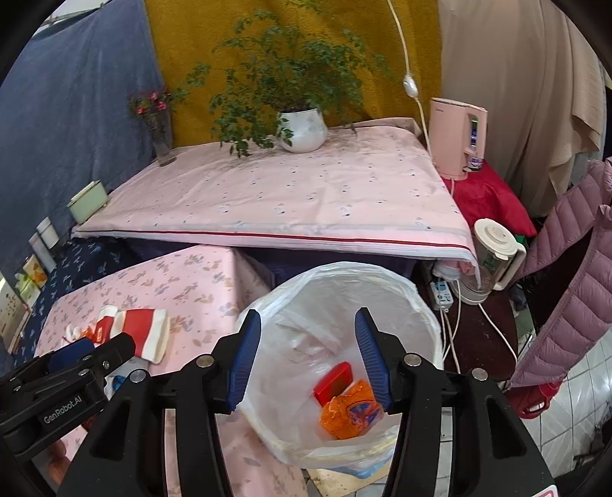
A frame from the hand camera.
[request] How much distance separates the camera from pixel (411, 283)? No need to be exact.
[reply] 28 centimetres
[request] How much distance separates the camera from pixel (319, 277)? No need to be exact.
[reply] 33 centimetres
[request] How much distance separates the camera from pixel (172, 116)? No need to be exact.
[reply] 92 centimetres
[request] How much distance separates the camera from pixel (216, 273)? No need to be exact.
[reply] 39 centimetres
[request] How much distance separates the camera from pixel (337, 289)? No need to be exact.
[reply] 35 centimetres
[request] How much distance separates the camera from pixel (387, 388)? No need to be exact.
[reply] 7 centimetres
